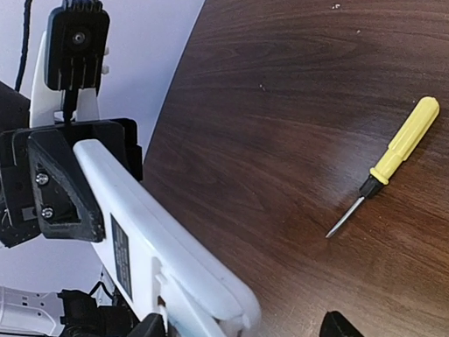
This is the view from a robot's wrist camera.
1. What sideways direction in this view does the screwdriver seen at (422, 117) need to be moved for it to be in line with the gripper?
left
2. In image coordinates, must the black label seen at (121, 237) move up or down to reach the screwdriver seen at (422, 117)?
up
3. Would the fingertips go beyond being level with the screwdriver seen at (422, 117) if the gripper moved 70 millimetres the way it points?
no
